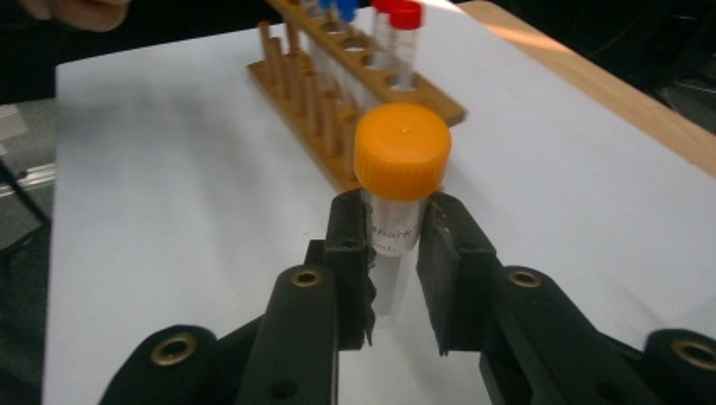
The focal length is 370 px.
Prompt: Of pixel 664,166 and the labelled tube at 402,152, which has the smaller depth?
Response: The labelled tube at 402,152

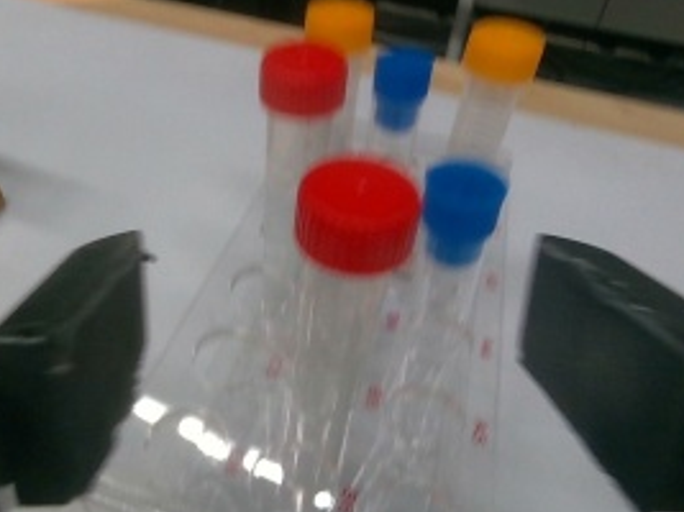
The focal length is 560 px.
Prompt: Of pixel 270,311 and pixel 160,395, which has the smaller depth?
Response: Pixel 160,395

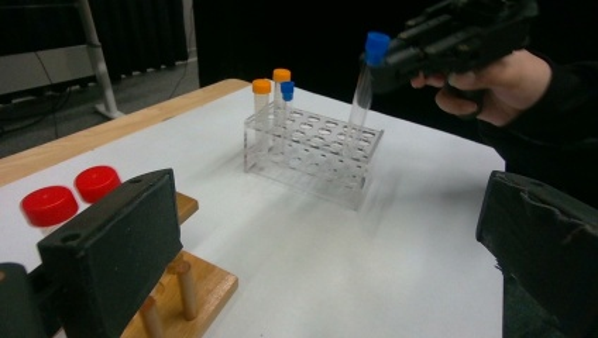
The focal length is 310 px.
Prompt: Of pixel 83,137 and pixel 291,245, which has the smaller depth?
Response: Pixel 291,245

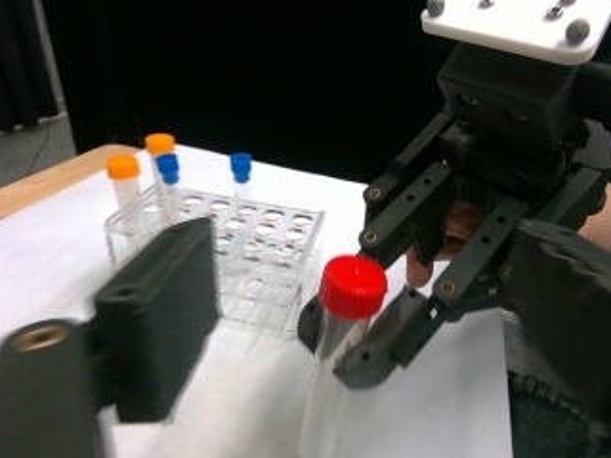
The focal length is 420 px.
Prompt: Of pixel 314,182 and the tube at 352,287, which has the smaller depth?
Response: The tube at 352,287

